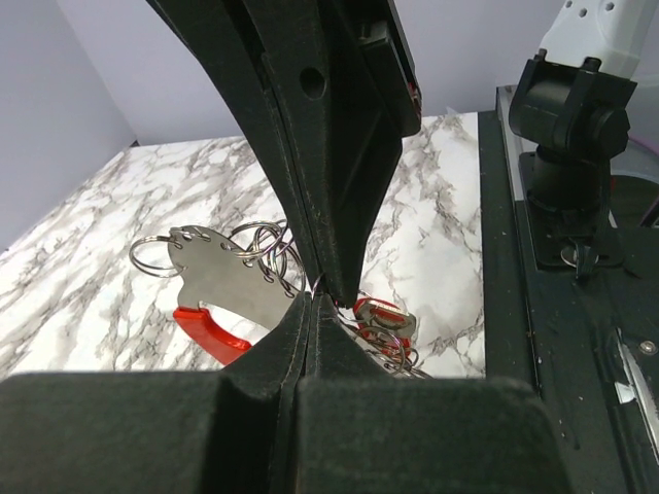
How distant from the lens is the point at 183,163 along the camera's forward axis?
28.58 inches

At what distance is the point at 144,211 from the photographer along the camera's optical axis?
0.623 m

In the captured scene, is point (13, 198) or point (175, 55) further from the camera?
point (175, 55)

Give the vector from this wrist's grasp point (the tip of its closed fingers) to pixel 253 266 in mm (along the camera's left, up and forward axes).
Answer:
(26, 13, 16)

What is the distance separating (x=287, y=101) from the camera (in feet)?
0.430

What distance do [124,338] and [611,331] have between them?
45.5 centimetres

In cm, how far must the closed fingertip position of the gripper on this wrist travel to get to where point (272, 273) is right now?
2.7

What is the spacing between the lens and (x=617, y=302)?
328 millimetres

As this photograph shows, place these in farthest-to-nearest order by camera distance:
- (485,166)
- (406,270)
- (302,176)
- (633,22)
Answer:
(485,166), (406,270), (633,22), (302,176)

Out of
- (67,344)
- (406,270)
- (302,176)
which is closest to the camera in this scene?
(302,176)

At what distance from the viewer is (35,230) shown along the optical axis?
26.03 inches

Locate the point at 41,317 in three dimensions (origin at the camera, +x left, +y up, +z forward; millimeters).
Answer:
(353, -80, 484)

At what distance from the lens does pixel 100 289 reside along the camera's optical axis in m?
0.500

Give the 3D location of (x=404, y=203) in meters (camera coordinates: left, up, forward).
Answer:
(-0.088, 0.059, 0.494)

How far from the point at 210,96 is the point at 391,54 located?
2.339ft

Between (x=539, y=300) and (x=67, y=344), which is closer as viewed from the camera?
(x=539, y=300)

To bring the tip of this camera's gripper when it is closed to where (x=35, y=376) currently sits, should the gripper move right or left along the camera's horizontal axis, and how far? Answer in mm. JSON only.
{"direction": "left", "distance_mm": 19}

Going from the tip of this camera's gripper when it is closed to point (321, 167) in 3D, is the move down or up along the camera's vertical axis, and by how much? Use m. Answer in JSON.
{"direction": "up", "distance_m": 0.047}

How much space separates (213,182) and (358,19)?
536 mm

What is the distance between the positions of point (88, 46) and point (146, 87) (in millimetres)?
121

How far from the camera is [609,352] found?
11.86 inches

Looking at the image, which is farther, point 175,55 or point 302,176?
point 175,55

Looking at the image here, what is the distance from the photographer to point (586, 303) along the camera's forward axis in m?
0.336

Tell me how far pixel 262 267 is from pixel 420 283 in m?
0.257

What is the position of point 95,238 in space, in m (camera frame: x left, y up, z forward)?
(0.354, 0.020, 0.597)

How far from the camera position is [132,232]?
1.921ft
